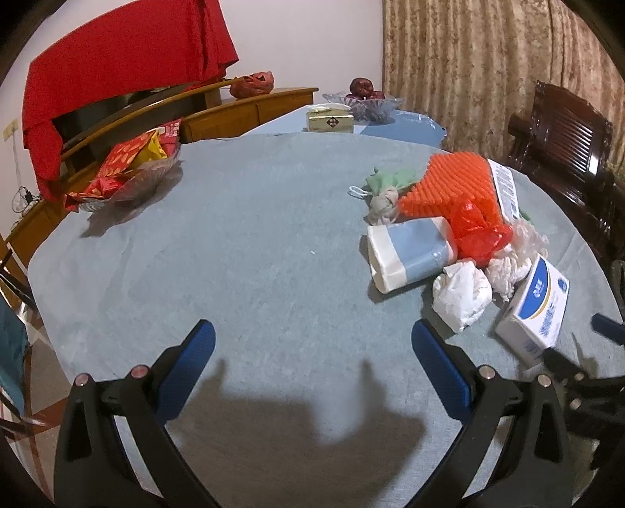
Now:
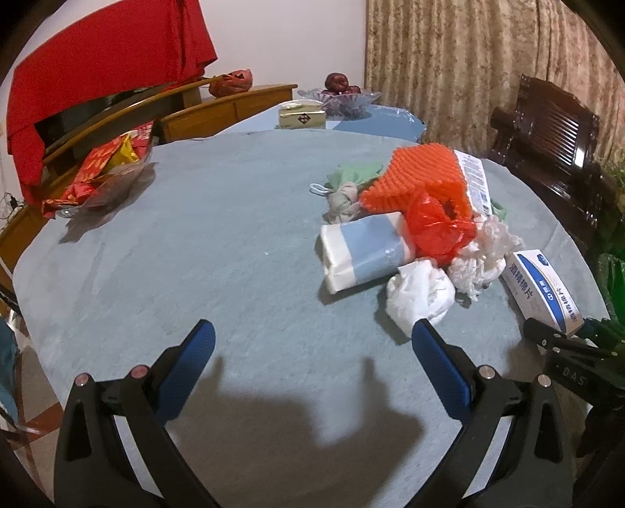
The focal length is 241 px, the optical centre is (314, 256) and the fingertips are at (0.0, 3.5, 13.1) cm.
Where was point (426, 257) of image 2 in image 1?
[468, 258]
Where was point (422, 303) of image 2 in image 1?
[467, 300]
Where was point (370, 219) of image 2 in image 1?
[416, 223]
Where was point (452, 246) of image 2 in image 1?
[491, 248]
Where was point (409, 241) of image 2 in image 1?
[452, 244]
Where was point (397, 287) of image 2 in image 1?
[445, 285]
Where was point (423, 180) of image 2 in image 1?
[461, 188]
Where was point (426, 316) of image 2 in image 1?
[469, 312]
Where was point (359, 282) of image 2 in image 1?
[409, 282]
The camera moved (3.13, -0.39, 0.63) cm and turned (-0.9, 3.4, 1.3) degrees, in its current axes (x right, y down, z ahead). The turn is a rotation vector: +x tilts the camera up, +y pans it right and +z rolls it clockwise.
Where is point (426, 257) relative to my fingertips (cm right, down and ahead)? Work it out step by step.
Match in image 1: (468, 258)
Lens distortion: too large to triangulate
Depth by eye ≈ 17.0 cm
Right of the camera ≈ 8.5 cm
Down from the camera ≈ 0.1 cm
From the fingertips = (right, down, depth) − fingertips = (8.5, 0.1, 17.0) − (0.0, 3.5, 13.1) = (8.5, -3.4, 3.9) cm
Between the fingers? no
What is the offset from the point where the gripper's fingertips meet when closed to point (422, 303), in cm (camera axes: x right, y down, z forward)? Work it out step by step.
Match in image 1: (467, 300)
Lens distortion: too large to triangulate
Depth by eye ≈ 14.7 cm
Right of the camera ≈ 7.2 cm
Down from the camera ≈ 3.1 cm
From the fingertips = (right, down, depth) − fingertips = (7.2, 3.1, 14.7) − (0.0, 3.5, 13.1) = (7.2, -0.4, 1.6) cm
Between the fingers? no
